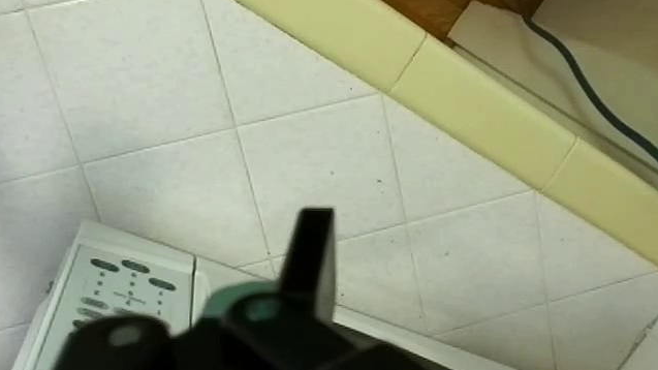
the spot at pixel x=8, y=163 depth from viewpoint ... 57.9 centimeters
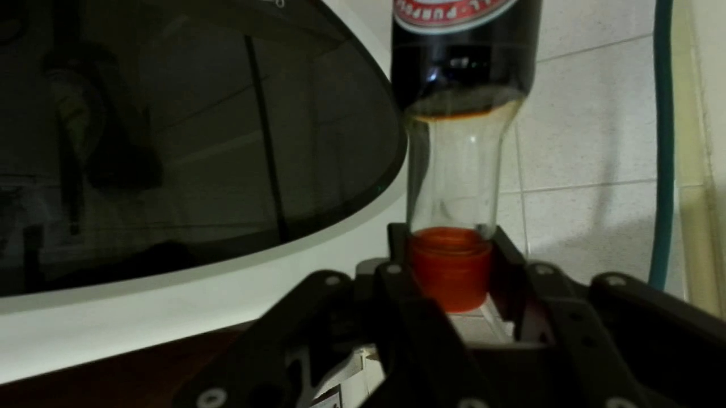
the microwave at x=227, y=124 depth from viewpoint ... 21.9 centimeters
